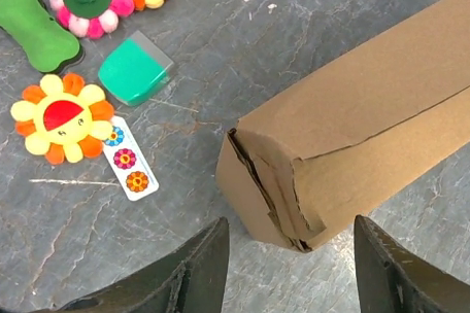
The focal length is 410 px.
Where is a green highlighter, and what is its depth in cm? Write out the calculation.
Location: (135, 71)
Endpoints: (113, 94), (158, 49)
Size in pixels = sqrt((158 - 113)^2 + (94 - 49)^2) = 64 px
Actual size: about 5.1 cm
Distance from the camera = focal length * actual size / size in pixels = 410 * 5.1 / 64 = 32.7 cm
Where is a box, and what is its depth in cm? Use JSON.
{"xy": [347, 136], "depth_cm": 15.7}
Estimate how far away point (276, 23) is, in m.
0.374
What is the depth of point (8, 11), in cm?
31.0
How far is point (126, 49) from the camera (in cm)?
32.3
